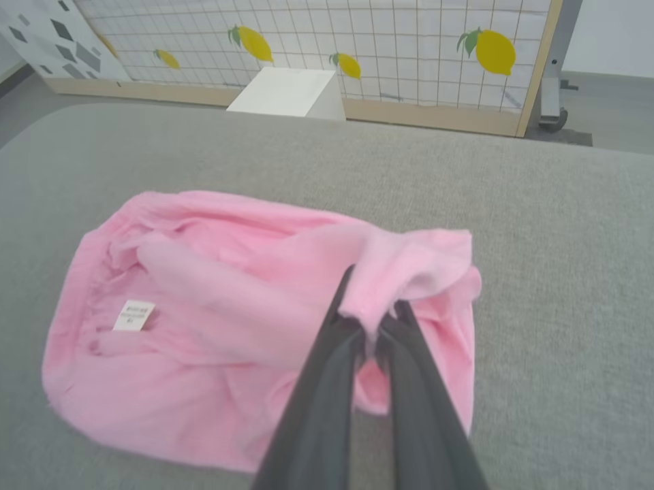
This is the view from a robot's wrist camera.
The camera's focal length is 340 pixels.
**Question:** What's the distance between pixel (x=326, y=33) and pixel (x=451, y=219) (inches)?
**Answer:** 27.2

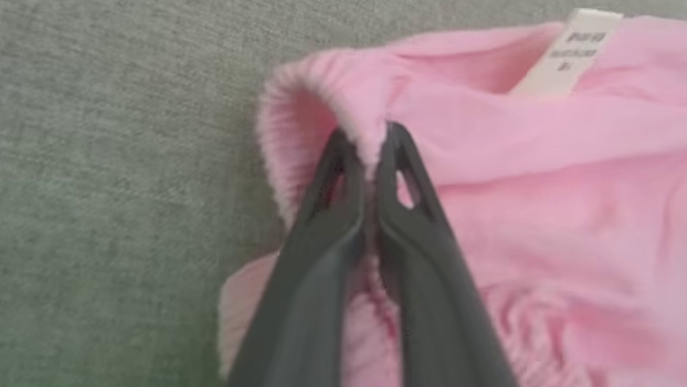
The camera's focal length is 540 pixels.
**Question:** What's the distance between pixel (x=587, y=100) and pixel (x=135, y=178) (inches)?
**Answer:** 5.3

